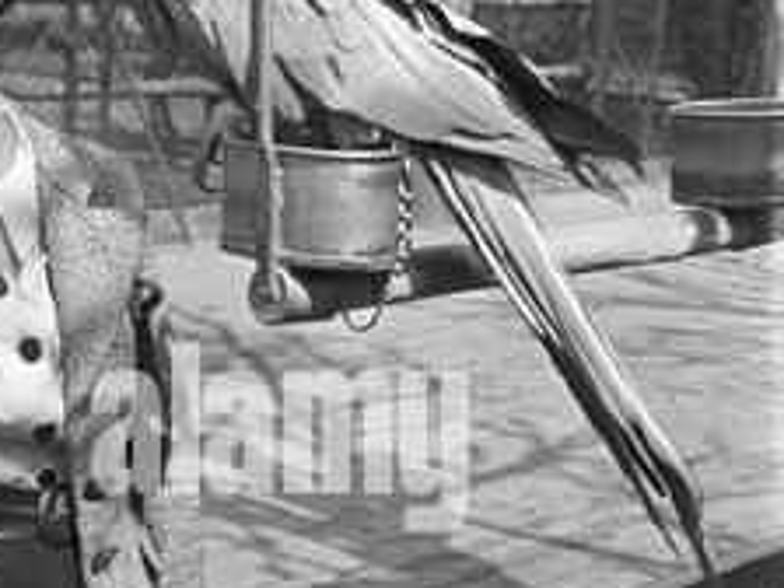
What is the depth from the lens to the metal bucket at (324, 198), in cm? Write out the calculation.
Opposite edges: (220, 202), (405, 202)
Actual span across the line of sight ≈ 24.2 cm
Span in pixels = 405 - 220 = 185 px
Focal length ≈ 2020 px
Depth = focal length × actual span / span in pixels = 2020 × 24.2 / 185 = 264.2 cm
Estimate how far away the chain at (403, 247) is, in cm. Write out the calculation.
Opposite edges: (408, 158), (354, 333)
Actual span across the line of sight ≈ 25.1 cm
Span in pixels = √((408 - 354)² + (333 - 158)²) = 183 px
Depth = focal length × actual span / span in pixels = 2020 × 25.1 / 183 = 277.1 cm
